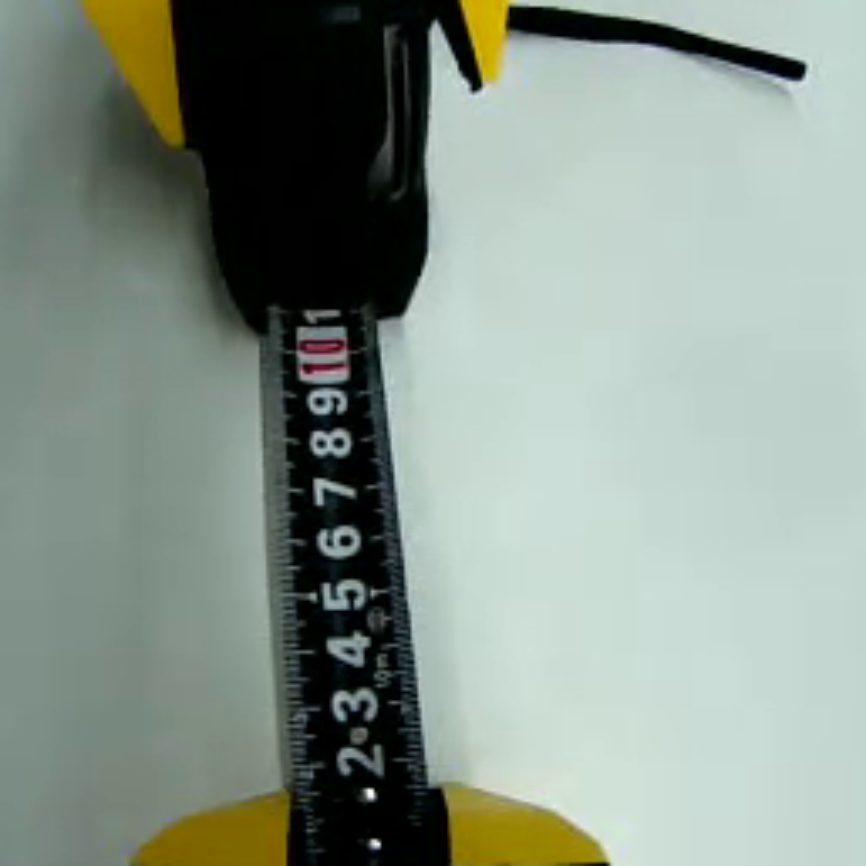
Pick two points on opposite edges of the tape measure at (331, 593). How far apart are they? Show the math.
True size: about 2.3 cm
Edges: (276, 598), (404, 588)
Size in pixels = sqrt((404 - 276)^2 + (598 - 588)^2) = 128 px
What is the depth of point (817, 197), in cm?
17.4
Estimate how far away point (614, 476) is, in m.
0.145
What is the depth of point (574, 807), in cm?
12.1
